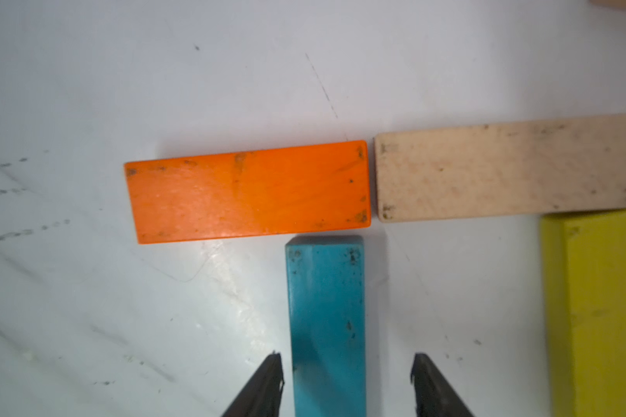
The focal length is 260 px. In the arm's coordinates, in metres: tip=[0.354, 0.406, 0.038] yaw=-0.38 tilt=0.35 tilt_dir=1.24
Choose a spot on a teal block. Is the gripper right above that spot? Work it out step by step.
Teal block: pixel (328, 322)
Where the gripper would land: (346, 367)
Offset right in the image ~ -0.007 m
Offset up in the image ~ 0.017 m
Image right, in the arm's axes = (cos(yaw), sin(yaw)) = (cos(-0.38), sin(-0.38)) = (0.929, -0.371)
Image up, in the arm's axes = (-sin(yaw), cos(yaw)) = (0.371, 0.929)
Move = offset right * image right + offset up * image up = -0.007 * (0.929, -0.371) + 0.017 * (0.371, 0.929) = (0.000, 0.018) m
Goal = tip + move = (0.354, 0.406) + (0.000, 0.018) = (0.354, 0.424) m
Length of the move = sqrt(0.000**2 + 0.018**2) = 0.018 m
Lined up (within 0.02 m)? 0.018 < 0.02, so yes
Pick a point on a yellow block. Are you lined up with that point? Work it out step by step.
Yellow block: pixel (602, 322)
Where the gripper would land: (346, 367)
Offset right in the image ~ 0.093 m
Offset up in the image ~ 0.017 m
Image right, in the arm's axes = (cos(yaw), sin(yaw)) = (cos(-0.38), sin(-0.38)) = (0.929, -0.371)
Image up, in the arm's axes = (-sin(yaw), cos(yaw)) = (0.371, 0.929)
Move = offset right * image right + offset up * image up = 0.093 * (0.929, -0.371) + 0.017 * (0.371, 0.929) = (0.093, -0.019) m
Goal = tip + move = (0.354, 0.406) + (0.093, -0.019) = (0.447, 0.387) m
Length of the move = sqrt(0.093**2 + (-0.019)**2) = 0.095 m
Lined up (within 0.02 m)? 0.095 >= 0.02, so no
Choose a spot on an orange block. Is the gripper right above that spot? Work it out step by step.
Orange block: pixel (249, 192)
Where the gripper would land: (346, 367)
Offset right in the image ~ -0.033 m
Offset up in the image ~ 0.060 m
Image right, in the arm's axes = (cos(yaw), sin(yaw)) = (cos(-0.38), sin(-0.38)) = (0.929, -0.371)
Image up, in the arm's axes = (-sin(yaw), cos(yaw)) = (0.371, 0.929)
Move = offset right * image right + offset up * image up = -0.033 * (0.929, -0.371) + 0.060 * (0.371, 0.929) = (-0.008, 0.068) m
Goal = tip + move = (0.354, 0.406) + (-0.008, 0.068) = (0.346, 0.474) m
Length of the move = sqrt((-0.008)**2 + 0.068**2) = 0.068 m
Lined up (within 0.02 m)? 0.068 >= 0.02, so no
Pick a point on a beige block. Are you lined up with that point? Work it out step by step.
Beige block: pixel (509, 166)
Where the gripper would land: (346, 367)
Offset right in the image ~ 0.052 m
Offset up in the image ~ 0.068 m
Image right, in the arm's axes = (cos(yaw), sin(yaw)) = (cos(-0.38), sin(-0.38)) = (0.929, -0.371)
Image up, in the arm's axes = (-sin(yaw), cos(yaw)) = (0.371, 0.929)
Move = offset right * image right + offset up * image up = 0.052 * (0.929, -0.371) + 0.068 * (0.371, 0.929) = (0.074, 0.044) m
Goal = tip + move = (0.354, 0.406) + (0.074, 0.044) = (0.428, 0.450) m
Length of the move = sqrt(0.074**2 + 0.044**2) = 0.086 m
Lined up (within 0.02 m)? 0.086 >= 0.02, so no
